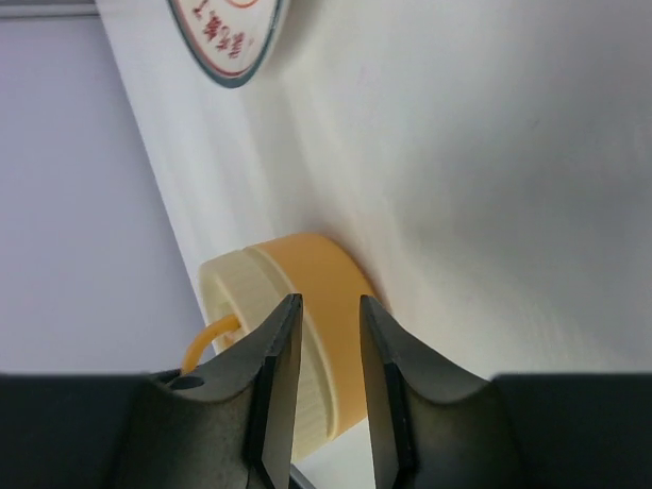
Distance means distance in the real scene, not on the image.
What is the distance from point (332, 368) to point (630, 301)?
0.116m

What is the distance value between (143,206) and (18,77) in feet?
0.857

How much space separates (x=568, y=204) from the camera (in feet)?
0.366

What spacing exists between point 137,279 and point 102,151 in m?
0.221

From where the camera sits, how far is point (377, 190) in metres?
0.184

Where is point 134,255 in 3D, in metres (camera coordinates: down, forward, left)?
(0.019, 0.718, 0.328)

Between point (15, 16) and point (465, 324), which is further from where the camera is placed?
point (15, 16)

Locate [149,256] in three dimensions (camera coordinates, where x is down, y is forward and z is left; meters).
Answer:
(0.022, 0.730, 0.308)

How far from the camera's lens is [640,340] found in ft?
0.345

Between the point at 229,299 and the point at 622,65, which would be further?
the point at 229,299

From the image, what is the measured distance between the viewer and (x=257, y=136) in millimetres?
279

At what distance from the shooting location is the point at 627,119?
0.308ft

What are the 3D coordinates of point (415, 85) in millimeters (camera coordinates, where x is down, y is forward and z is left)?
(-56, 147, -32)

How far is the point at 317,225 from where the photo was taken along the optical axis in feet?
0.800

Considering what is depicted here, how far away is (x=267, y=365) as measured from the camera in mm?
85

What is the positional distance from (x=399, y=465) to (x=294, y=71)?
198mm

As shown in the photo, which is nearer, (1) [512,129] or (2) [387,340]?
(2) [387,340]

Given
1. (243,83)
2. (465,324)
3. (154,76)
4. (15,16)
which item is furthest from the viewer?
(15,16)

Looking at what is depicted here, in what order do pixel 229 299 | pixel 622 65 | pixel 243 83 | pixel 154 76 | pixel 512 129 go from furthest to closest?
pixel 154 76 > pixel 243 83 > pixel 229 299 > pixel 512 129 > pixel 622 65

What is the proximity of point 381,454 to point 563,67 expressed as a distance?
10.1 cm

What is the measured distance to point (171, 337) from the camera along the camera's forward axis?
742mm

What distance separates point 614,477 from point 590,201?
96 mm

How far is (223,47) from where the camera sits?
0.249m
